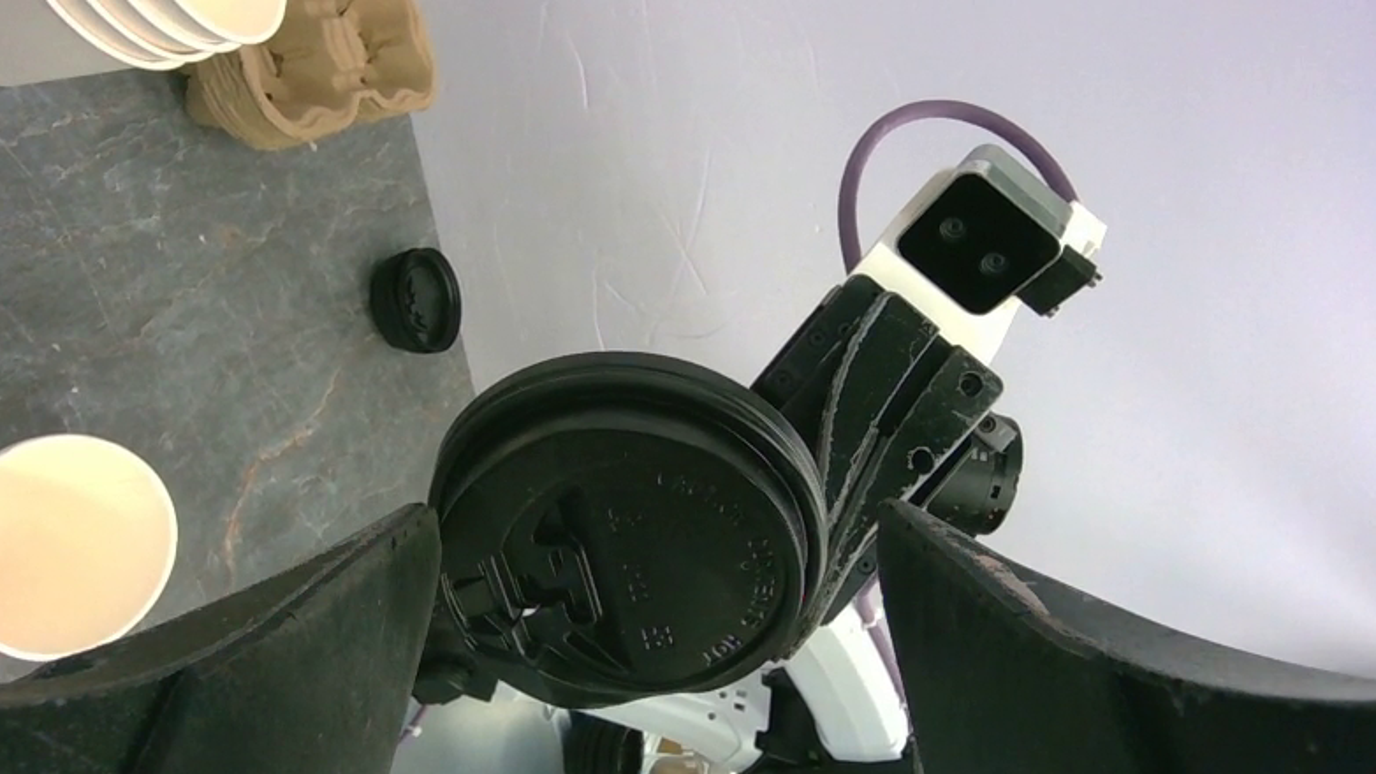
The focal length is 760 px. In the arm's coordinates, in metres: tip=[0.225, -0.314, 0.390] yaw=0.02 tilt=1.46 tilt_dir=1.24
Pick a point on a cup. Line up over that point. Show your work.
Cup: at (43, 535)
Where the gripper would land: (653, 519)
Offset right in the picture ~ 0.095 m (measured in the arm's xy plane; from this camera angle, the point appears left of the landing spot)
Offset up in the picture ~ 0.034 m (measured in the arm's xy plane; from this camera angle, the point appears below the landing spot)
Picture right, in the arm's axes = (cos(yaw), sin(yaw)) = (cos(0.02), sin(0.02)) = (1.000, 0.020)
Picture up, in the arm's axes = (-sin(yaw), cos(yaw)) = (-0.020, 1.000)
Move = offset right * picture right + offset up * picture up = 0.095 * (1.000, 0.020) + 0.034 * (-0.020, 1.000) = (0.094, 0.036) m
Goal = tip + move = (0.225, -0.314) + (0.094, 0.036) = (0.319, -0.278) m
Length of the move = sqrt(0.094**2 + 0.036**2) = 0.101 m
Lined up to begin with (within 0.02 m)? 0.101 >= 0.02, so no
